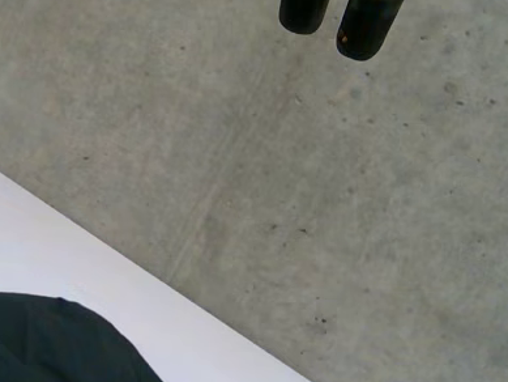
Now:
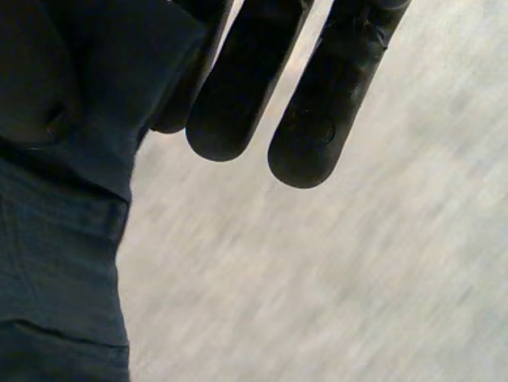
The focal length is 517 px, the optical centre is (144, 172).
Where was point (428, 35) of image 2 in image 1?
out of view
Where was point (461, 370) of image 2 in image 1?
out of view
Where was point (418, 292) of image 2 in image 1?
out of view
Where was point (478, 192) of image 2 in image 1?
out of view
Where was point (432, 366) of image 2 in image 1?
out of view
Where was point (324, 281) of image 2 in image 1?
out of view
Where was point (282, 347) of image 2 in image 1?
out of view
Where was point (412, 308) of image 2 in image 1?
out of view
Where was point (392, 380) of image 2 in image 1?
out of view
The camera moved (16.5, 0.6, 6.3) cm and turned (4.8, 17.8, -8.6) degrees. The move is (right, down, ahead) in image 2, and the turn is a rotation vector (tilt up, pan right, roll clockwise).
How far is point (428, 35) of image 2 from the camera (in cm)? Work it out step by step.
Same point in image 1: out of view, so can't triangulate
Depth: about 59.7 cm
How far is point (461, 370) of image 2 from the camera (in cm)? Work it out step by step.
Same point in image 1: out of view, so can't triangulate
Depth: about 55.5 cm
